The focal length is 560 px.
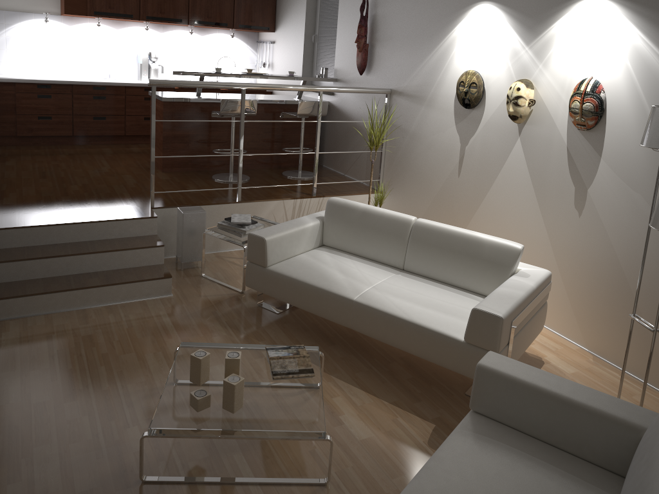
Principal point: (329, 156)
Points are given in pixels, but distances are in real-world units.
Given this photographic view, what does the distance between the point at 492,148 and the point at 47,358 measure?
3333 mm

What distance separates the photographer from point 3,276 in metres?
3.75

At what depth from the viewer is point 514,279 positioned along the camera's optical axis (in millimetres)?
3296

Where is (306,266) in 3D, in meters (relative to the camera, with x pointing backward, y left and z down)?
(-3.75, 0.16, 0.73)

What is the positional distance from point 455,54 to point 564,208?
1.61 meters

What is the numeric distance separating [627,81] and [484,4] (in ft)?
4.54

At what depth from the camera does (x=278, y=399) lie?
2.54 m

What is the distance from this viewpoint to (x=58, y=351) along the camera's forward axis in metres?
3.26

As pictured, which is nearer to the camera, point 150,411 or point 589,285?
point 150,411

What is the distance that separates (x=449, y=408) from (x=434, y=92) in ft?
9.13

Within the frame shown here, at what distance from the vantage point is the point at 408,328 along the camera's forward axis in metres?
3.12

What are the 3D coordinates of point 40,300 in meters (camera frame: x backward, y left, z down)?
(-3.65, 1.88, 0.93)

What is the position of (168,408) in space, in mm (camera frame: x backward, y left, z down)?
(-2432, 693, 1085)

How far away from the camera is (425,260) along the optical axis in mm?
3713

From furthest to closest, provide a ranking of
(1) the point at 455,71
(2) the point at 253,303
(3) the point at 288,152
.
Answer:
(3) the point at 288,152, (1) the point at 455,71, (2) the point at 253,303

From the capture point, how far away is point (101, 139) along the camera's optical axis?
719 cm

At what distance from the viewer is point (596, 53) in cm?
359

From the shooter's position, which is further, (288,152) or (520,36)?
(288,152)

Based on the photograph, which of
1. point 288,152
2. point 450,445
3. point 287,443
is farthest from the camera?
point 288,152

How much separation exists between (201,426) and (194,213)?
7.64 ft

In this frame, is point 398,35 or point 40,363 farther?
point 398,35

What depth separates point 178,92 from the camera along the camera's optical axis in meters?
6.37

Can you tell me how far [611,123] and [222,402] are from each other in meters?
2.77
